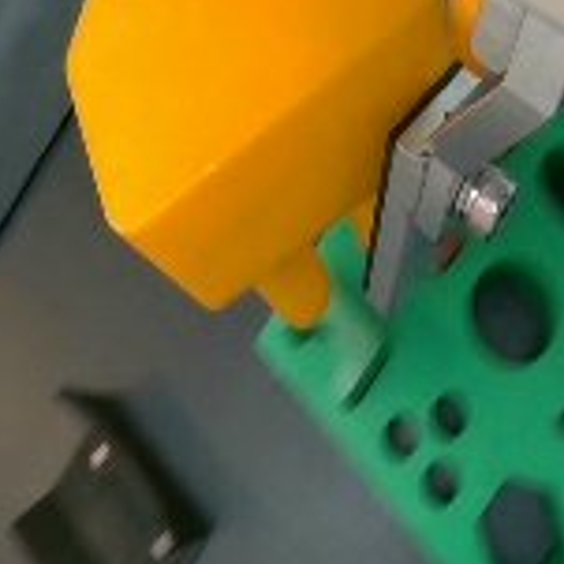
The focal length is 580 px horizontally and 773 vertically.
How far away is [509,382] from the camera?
36.6cm

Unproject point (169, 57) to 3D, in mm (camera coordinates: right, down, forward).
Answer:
(-21, -31, 107)

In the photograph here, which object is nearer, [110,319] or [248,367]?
[248,367]

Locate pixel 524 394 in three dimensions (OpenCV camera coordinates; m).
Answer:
(0.149, 0.052, 0.363)

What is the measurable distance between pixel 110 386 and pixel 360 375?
0.782 feet

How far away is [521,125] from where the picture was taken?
0.310 feet

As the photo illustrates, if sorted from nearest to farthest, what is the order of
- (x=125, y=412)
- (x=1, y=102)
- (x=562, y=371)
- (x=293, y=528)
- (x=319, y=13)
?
(x=319, y=13) → (x=562, y=371) → (x=293, y=528) → (x=125, y=412) → (x=1, y=102)

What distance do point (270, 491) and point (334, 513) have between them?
49 mm

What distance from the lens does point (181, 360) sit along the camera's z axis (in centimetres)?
47.1

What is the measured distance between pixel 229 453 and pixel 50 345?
0.179 m

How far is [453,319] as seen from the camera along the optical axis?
37.9 cm

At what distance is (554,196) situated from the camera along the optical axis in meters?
0.421

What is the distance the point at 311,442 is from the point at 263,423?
0.039 m

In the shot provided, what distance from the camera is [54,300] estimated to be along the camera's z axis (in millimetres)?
506

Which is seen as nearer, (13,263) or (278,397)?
(278,397)

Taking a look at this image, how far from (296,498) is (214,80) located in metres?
0.362

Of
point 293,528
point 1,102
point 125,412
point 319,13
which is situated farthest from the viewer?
point 1,102

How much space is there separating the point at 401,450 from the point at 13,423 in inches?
12.99

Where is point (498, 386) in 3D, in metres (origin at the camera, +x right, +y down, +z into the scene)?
(0.134, 0.049, 0.367)

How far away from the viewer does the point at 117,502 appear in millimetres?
459

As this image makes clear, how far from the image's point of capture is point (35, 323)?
0.507 meters

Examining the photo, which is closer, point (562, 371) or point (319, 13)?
point (319, 13)

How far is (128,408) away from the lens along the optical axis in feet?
1.561
